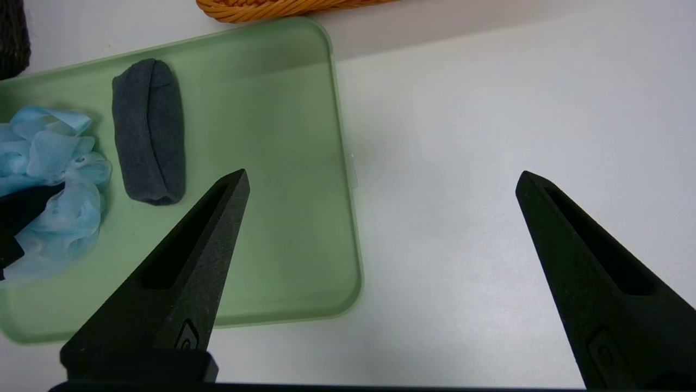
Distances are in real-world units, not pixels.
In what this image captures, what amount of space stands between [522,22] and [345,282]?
273 millimetres

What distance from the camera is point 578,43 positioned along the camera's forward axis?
0.962 feet

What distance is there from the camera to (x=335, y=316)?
0.319 m

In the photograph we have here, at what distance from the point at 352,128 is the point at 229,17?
0.425 ft

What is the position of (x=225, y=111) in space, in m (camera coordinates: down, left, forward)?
(-0.083, 0.119, 0.335)

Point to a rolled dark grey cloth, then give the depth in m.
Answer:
(150, 131), 0.300 m

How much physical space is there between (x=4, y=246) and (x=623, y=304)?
0.388 meters

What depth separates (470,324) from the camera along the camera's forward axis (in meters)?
0.304

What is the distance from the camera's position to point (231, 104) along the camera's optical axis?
33.4cm

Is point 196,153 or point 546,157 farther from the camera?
point 196,153

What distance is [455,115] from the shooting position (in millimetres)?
307

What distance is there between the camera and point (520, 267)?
29.8 centimetres

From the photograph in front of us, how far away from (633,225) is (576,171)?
62mm

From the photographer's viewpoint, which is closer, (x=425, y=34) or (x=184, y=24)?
(x=425, y=34)

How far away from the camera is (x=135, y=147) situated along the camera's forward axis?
0.292 m

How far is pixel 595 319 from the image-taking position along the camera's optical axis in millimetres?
76

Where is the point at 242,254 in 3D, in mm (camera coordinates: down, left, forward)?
(53, 102, 332)

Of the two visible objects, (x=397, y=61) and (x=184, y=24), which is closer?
(x=397, y=61)
